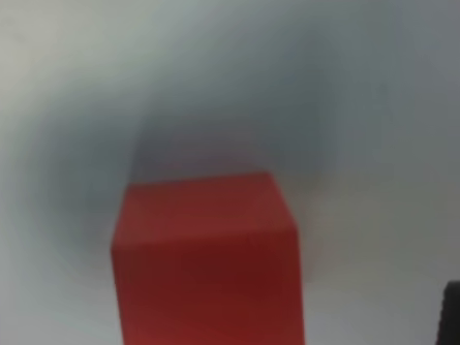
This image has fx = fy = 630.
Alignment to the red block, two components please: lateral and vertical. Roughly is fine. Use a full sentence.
Relative to where the gripper currently aims, the red block lies 2 millimeters to the right and 7 millimeters up.
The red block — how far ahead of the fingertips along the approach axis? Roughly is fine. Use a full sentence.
Looking down the gripper's axis, the fingertips are behind the red block by 13 millimeters.
